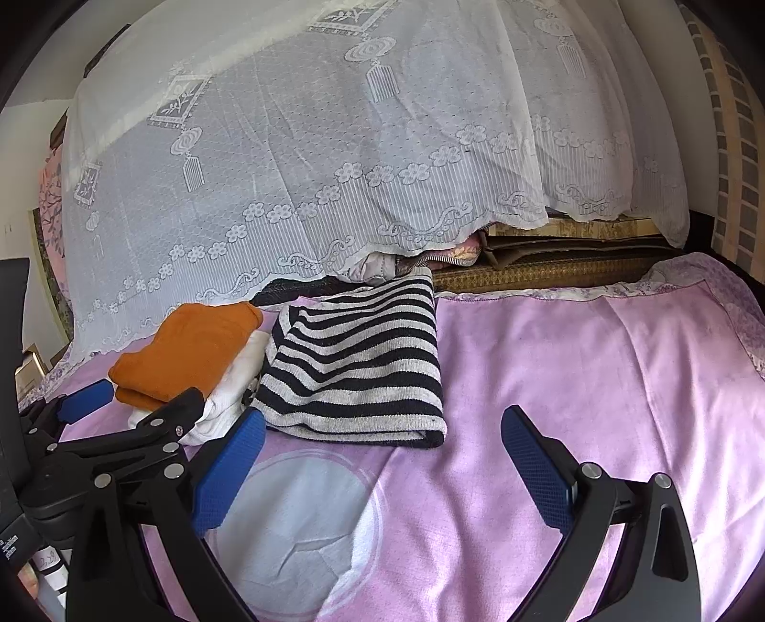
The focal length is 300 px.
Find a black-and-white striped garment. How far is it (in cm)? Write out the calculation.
Location: (352, 370)
Endpoints: (263, 373), (437, 356)
Span in pixels = √((437 − 263)² + (373 − 356)²) = 175 px
Physical span ≈ 17.6 cm
Depth = focal length × physical span / span in pixels = 300 × 17.6 / 175 = 30.2 cm
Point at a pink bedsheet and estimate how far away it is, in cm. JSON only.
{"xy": [370, 564], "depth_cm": 15.2}
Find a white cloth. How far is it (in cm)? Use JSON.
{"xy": [224, 406], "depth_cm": 30.0}
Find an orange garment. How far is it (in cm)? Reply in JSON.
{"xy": [197, 342], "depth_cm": 32.9}
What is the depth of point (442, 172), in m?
0.449
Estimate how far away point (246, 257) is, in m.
0.581
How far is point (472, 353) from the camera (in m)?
0.330
